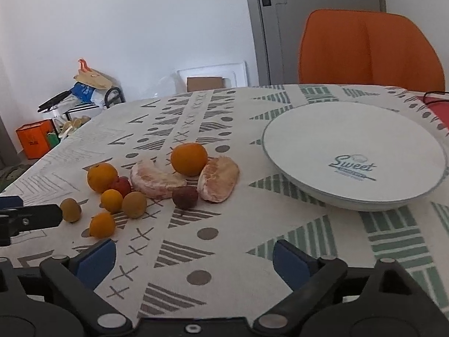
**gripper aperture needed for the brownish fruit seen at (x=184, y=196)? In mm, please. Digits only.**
25

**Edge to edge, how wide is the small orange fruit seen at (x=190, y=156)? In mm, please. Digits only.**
42

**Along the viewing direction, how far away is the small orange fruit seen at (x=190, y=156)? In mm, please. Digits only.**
299

